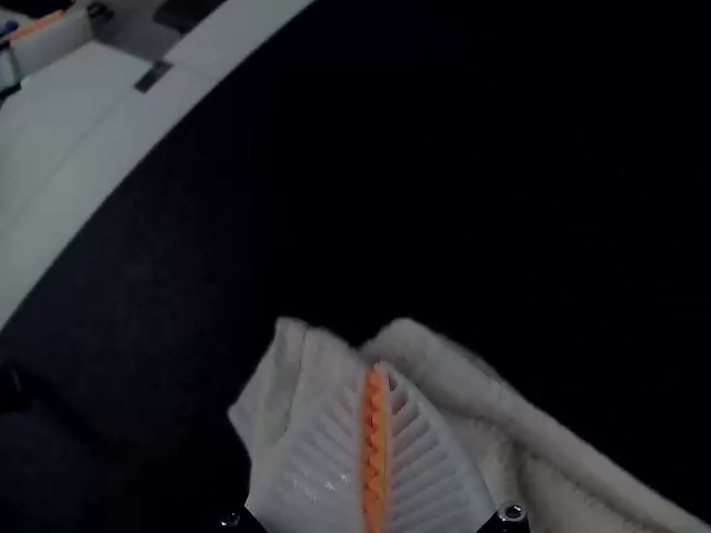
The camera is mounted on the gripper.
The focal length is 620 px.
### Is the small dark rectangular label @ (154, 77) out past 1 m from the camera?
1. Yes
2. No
2. No

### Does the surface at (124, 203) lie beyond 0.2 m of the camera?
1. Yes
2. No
1. Yes

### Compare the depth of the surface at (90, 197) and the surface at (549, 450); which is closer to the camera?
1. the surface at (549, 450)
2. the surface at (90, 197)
1. the surface at (549, 450)

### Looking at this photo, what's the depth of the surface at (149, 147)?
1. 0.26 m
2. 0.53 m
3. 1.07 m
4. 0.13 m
2. 0.53 m

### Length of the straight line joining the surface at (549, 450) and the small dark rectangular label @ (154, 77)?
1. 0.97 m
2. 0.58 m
2. 0.58 m

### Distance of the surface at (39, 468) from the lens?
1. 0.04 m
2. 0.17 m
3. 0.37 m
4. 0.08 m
3. 0.37 m

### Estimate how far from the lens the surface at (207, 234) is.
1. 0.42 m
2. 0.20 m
1. 0.42 m

